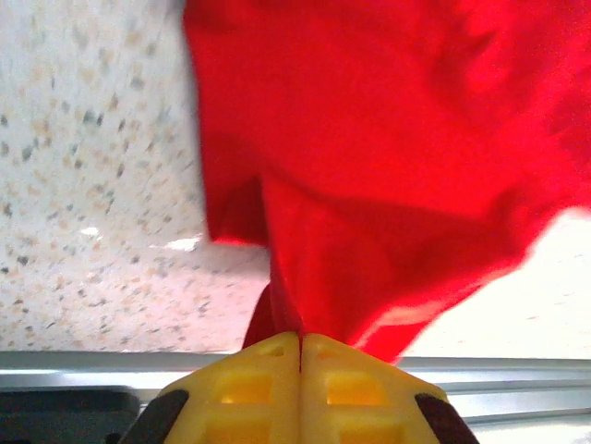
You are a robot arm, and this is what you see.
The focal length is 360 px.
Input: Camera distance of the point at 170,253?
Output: 13.4cm.
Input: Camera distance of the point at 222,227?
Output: 13.5cm.
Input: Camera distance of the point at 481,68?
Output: 15.0cm.
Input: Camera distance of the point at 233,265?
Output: 14.4cm.
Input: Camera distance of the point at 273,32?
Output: 11.8cm.
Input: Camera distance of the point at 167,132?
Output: 11.9cm.
